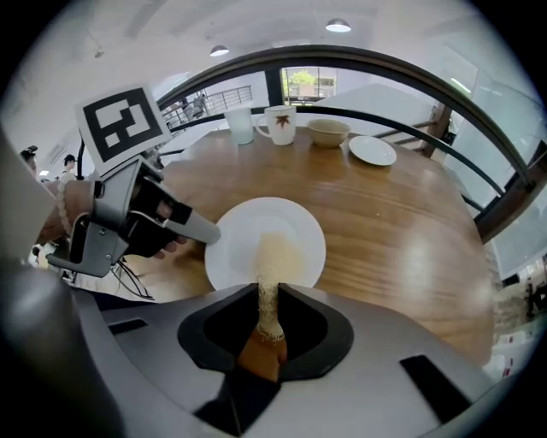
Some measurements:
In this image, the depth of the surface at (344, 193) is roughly 20 cm.
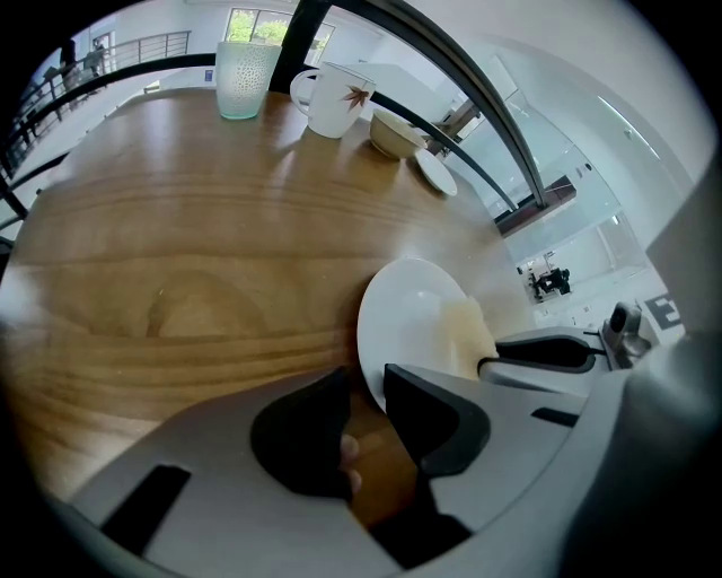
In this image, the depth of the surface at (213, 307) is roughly 8 cm.
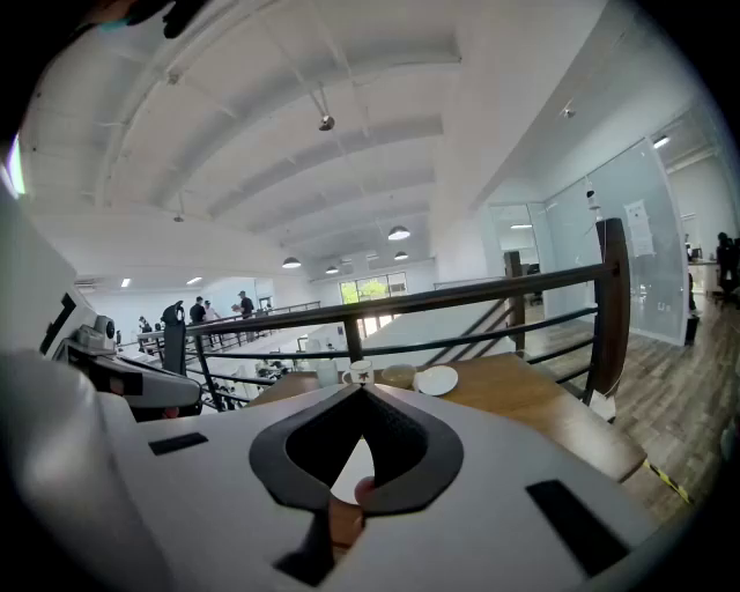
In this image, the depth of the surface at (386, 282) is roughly 480 cm.
